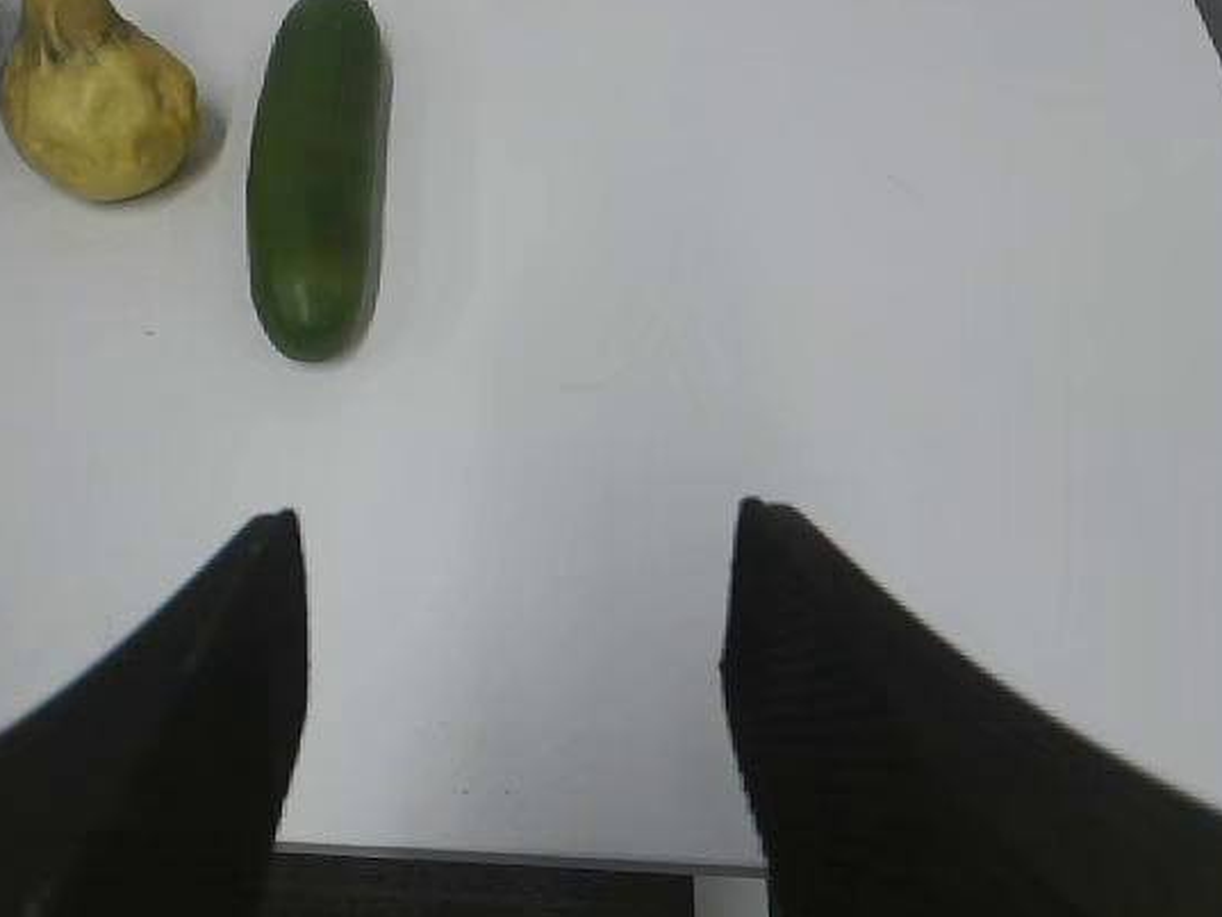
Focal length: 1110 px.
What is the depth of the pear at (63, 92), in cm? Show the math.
Physical size: about 5.9 cm
Endpoints: (11, 140), (135, 26)
Apparent size = sqrt((135 - 11)^2 + (140 - 26)^2) = 168 px
Depth = focal length * physical size / apparent size = 1110 * 5.9 / 168 = 39.0 cm
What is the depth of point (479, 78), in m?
0.473
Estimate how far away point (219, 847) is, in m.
0.089
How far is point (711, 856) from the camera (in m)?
0.299
